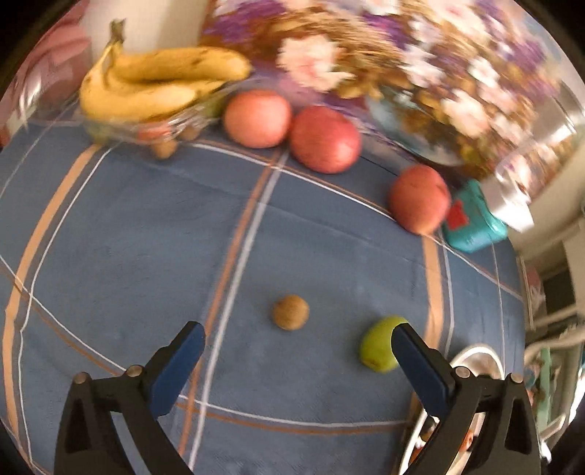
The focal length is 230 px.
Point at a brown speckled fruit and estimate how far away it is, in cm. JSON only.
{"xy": [289, 312], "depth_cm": 15.0}
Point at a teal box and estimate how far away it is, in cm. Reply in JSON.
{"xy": [470, 228], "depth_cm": 22.8}
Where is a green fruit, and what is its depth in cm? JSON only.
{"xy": [376, 355], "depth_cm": 14.9}
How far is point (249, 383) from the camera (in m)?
0.139
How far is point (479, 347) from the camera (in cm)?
17.7
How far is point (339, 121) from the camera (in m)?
0.193
